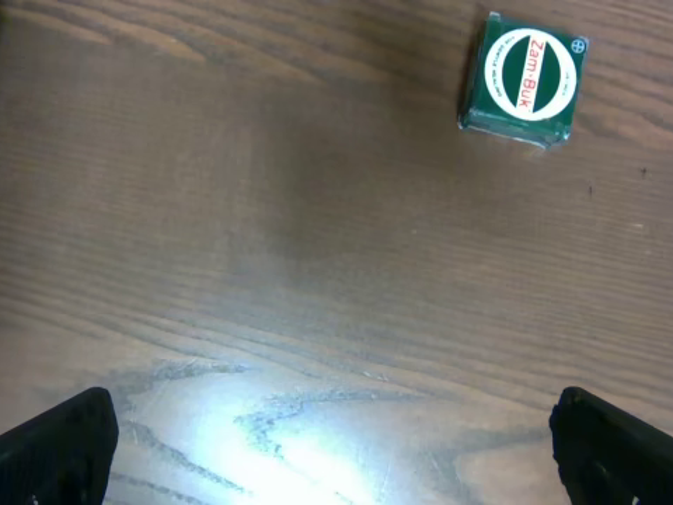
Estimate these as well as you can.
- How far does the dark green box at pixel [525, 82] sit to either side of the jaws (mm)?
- Right 114 mm.
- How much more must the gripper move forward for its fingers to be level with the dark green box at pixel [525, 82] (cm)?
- Roughly 21.3 cm.
